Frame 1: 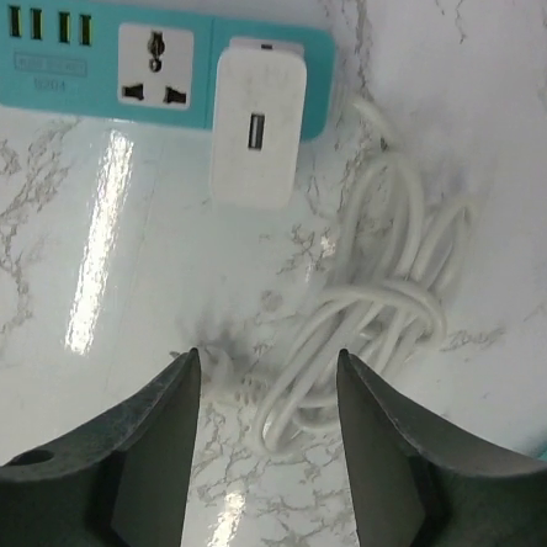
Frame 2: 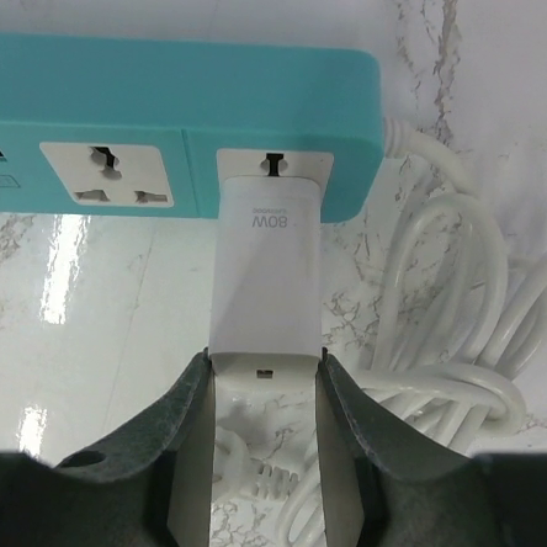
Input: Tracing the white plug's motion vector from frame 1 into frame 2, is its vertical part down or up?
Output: down
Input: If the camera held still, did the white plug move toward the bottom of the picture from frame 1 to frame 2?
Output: yes
